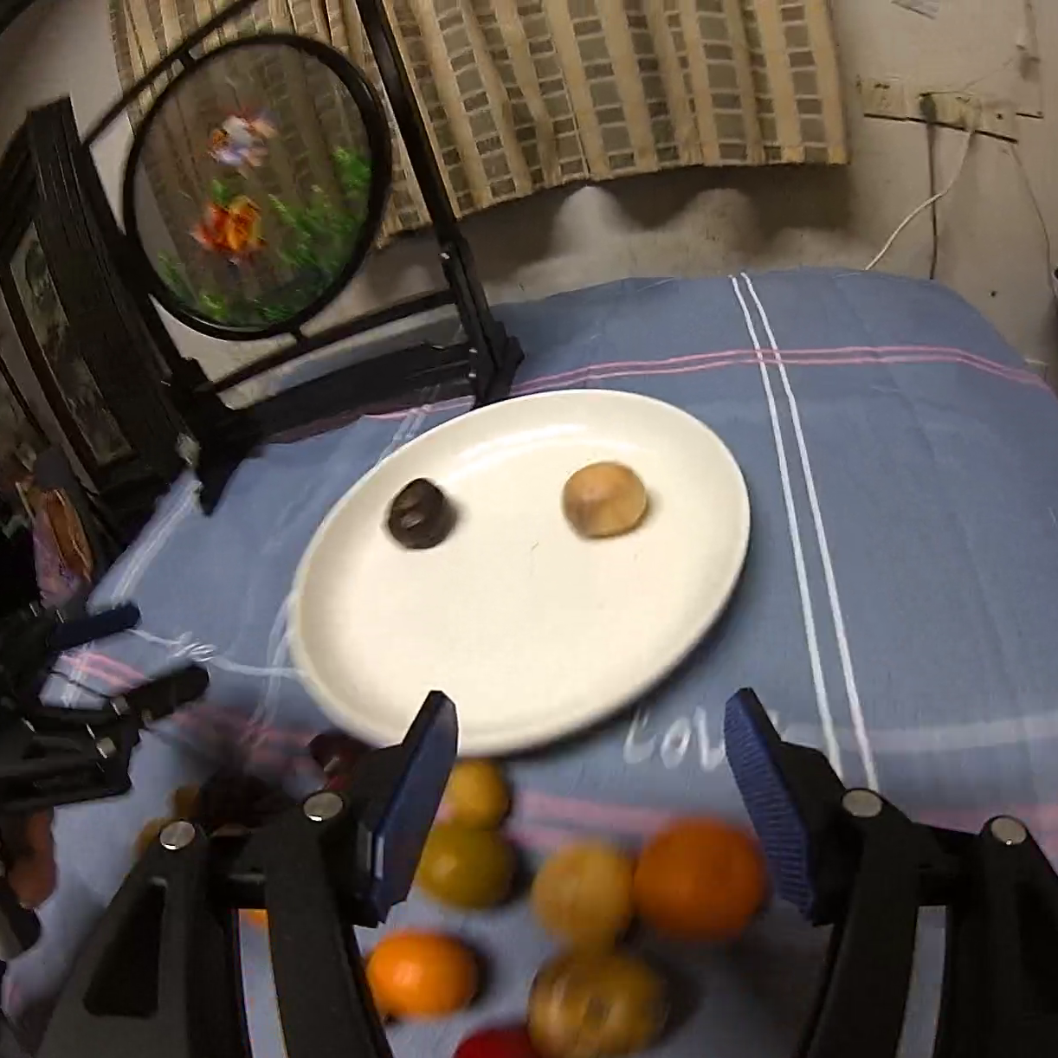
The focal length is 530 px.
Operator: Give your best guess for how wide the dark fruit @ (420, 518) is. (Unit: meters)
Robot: Something like 0.041 m.
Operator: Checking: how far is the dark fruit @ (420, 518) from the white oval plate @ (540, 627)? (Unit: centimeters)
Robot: Approximately 10.8 cm.
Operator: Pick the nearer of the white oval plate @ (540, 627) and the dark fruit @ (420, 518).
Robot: The white oval plate is closer to the camera.
